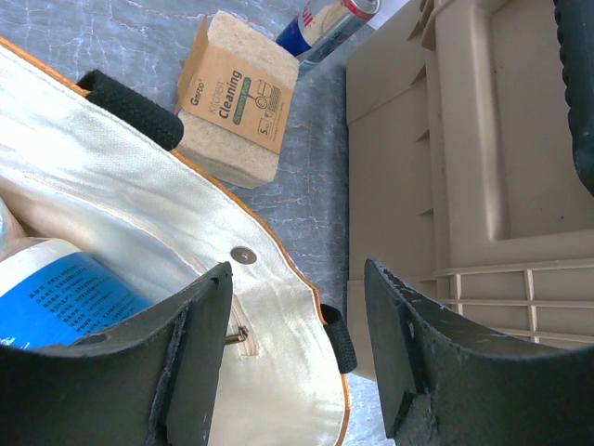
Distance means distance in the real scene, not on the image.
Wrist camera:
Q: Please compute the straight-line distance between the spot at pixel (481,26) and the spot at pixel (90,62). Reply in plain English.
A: roughly 0.322 m
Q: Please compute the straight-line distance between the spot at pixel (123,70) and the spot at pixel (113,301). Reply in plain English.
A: roughly 0.236 m
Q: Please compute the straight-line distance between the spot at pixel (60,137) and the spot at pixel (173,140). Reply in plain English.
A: roughly 0.036 m
